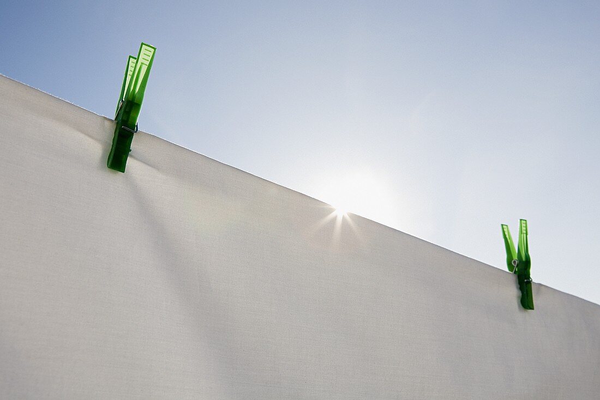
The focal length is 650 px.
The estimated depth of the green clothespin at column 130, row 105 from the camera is thirty-six centimetres.
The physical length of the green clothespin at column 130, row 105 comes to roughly seven centimetres.
